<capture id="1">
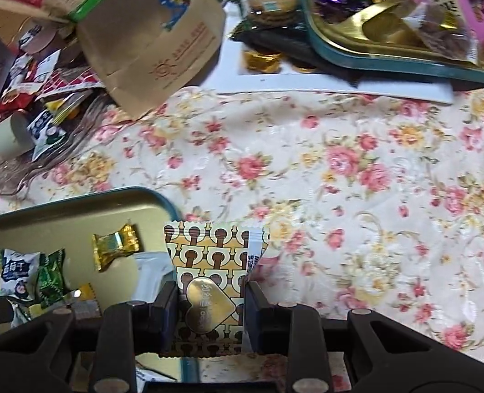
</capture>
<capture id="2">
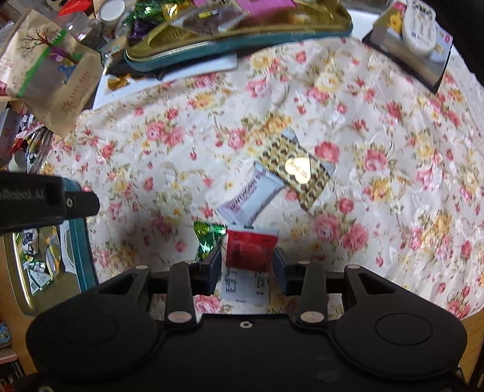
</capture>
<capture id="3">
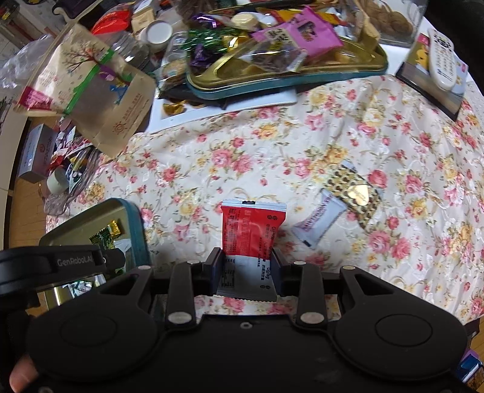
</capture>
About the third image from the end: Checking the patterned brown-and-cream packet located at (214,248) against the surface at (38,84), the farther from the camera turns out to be the surface at (38,84).
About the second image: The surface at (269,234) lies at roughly 0.212 m from the camera.
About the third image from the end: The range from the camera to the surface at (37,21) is 0.386 m.
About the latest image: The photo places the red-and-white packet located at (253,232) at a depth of 0.133 m.
